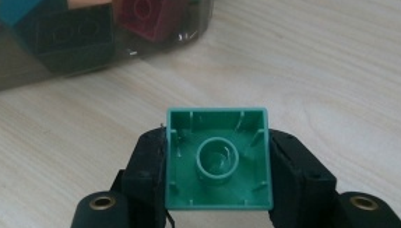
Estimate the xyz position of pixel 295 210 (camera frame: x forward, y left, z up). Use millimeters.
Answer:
(74, -23, -24)

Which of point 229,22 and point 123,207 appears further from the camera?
point 229,22

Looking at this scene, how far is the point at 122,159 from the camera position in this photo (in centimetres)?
17.4

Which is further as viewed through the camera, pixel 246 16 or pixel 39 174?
pixel 246 16

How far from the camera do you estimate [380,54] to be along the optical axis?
0.670 ft

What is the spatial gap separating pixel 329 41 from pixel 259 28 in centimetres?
4.7

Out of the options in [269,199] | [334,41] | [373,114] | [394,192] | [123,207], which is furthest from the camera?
[334,41]

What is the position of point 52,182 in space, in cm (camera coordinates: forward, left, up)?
(16.9, 8.5, -3.9)

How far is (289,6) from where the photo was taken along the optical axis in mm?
227

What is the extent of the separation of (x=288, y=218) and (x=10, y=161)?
16.8 cm

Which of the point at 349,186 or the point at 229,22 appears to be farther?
the point at 229,22

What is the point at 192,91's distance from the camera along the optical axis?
19.5 centimetres

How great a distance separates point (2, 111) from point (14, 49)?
0.046 m

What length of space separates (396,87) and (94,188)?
0.191 metres

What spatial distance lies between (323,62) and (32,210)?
0.198m

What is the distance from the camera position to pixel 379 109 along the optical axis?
185 mm

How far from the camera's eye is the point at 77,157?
176 mm

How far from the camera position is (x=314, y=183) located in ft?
0.235

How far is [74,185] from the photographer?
0.551ft

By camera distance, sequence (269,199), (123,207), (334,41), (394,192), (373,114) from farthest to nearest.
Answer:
(334,41) → (373,114) → (394,192) → (269,199) → (123,207)

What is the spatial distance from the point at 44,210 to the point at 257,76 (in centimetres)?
15.0

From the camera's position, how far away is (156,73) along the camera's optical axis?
7.97 inches

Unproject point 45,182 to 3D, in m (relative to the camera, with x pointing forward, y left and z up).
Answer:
(0.169, 0.089, -0.039)
